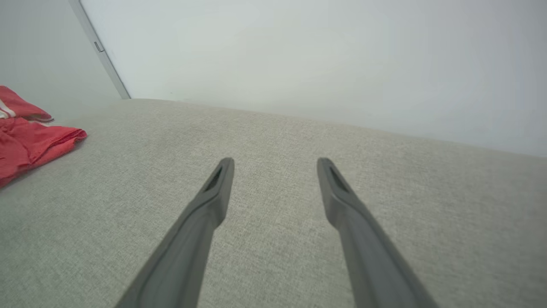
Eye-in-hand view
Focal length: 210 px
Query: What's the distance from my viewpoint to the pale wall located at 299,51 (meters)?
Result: 0.452 meters
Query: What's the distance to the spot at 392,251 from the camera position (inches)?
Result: 2.4 inches
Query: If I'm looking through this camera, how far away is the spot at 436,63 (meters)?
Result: 0.359 meters
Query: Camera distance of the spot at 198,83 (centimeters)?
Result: 63.9 centimeters
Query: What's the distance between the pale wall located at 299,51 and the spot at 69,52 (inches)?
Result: 30.7 inches
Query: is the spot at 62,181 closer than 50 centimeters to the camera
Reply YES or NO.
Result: YES
